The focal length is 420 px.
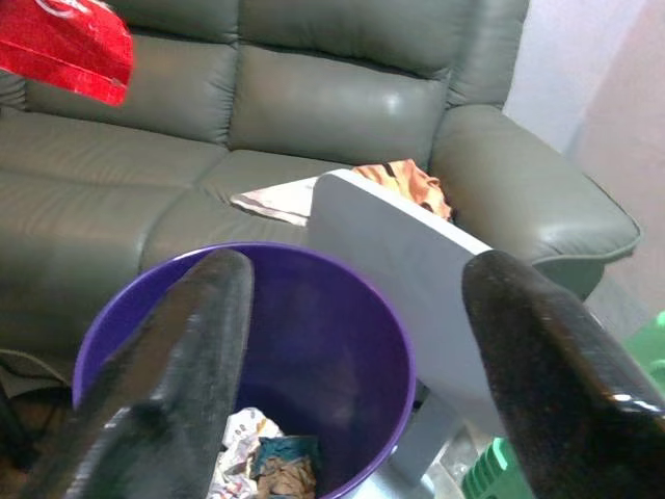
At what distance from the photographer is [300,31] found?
0.979 meters

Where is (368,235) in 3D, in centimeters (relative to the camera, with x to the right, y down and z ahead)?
(4.7, -1.3, 51.6)

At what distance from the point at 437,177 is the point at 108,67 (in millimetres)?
778

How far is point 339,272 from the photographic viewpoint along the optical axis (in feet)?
1.504

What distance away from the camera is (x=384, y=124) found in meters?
1.009

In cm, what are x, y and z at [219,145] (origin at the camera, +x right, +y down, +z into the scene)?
(-27.9, -25.4, 105.5)

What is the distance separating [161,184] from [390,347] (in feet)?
2.068

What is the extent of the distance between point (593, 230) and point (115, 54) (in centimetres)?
68.6

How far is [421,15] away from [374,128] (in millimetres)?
268

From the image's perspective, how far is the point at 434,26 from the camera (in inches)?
37.62

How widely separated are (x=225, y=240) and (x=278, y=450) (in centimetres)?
34.6

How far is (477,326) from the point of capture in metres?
0.091

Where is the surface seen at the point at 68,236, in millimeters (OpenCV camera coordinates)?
(-438, -15, 697)

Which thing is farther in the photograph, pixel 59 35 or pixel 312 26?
pixel 312 26

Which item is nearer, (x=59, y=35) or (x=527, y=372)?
(x=527, y=372)

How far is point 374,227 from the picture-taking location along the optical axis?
506mm

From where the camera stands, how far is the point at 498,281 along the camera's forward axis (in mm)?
83

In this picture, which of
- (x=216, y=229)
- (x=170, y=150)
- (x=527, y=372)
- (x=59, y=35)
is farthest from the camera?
(x=170, y=150)

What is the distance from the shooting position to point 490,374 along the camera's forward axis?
0.084 metres

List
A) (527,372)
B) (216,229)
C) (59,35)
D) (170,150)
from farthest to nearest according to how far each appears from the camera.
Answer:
(170,150), (216,229), (59,35), (527,372)

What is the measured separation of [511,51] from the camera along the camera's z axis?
1.041m

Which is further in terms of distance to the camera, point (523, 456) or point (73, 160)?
point (73, 160)

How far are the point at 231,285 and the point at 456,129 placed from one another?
100.2cm
